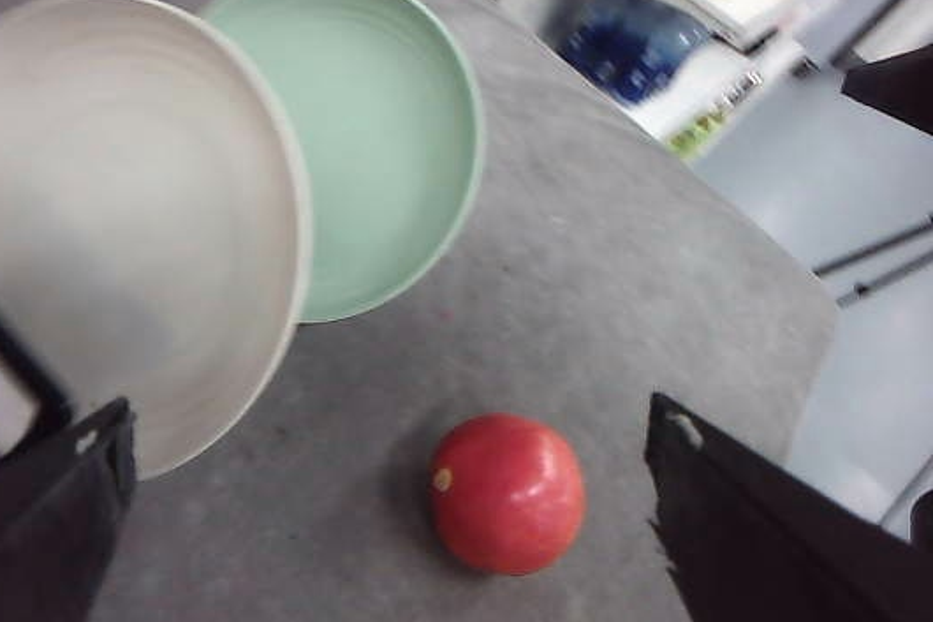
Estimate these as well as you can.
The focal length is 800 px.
- how wide would u say the pomegranate is
In centimetres, please. A rough figure will do.
- ~8 cm
- Can you tell how far the white plate is from the camera, in centimetres? A rough figure will do.
- ~37 cm
- Estimate how far the pomegranate at [507, 494] lies from the white plate at [104, 221] in the physical scene. In centimetres, please. A rough figure will do.
- ~23 cm
- Guess how far the pomegranate is from the lens. In centimetres, please. A rough figure will do.
- ~40 cm
